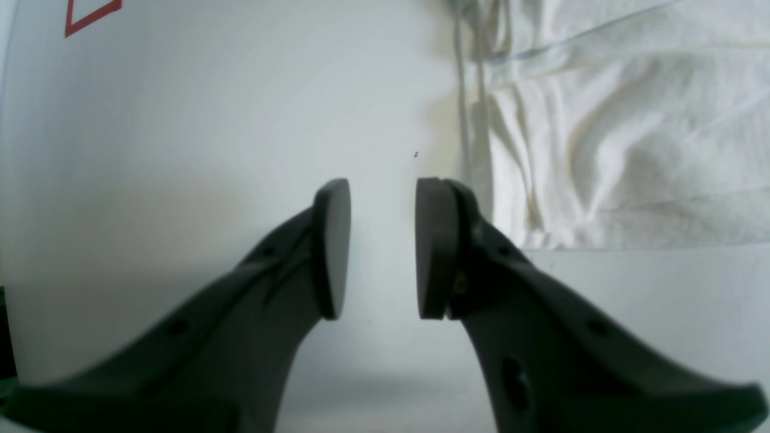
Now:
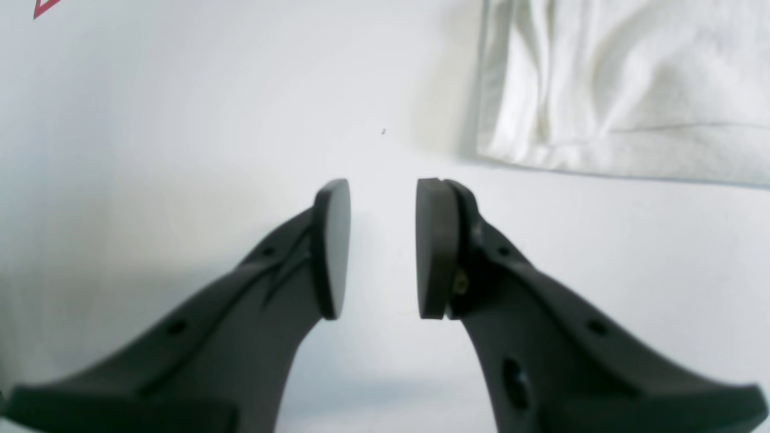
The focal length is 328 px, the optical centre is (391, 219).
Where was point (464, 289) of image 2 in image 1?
on the gripper
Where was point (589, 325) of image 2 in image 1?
on the gripper
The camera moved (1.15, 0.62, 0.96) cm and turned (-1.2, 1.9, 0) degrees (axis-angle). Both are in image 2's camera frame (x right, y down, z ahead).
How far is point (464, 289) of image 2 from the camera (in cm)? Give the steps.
In image 1: it moves with the camera, so can't triangulate
Depth ≈ 8.8 cm
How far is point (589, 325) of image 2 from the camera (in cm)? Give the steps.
In image 1: it moves with the camera, so can't triangulate
Depth ≈ 6.0 cm
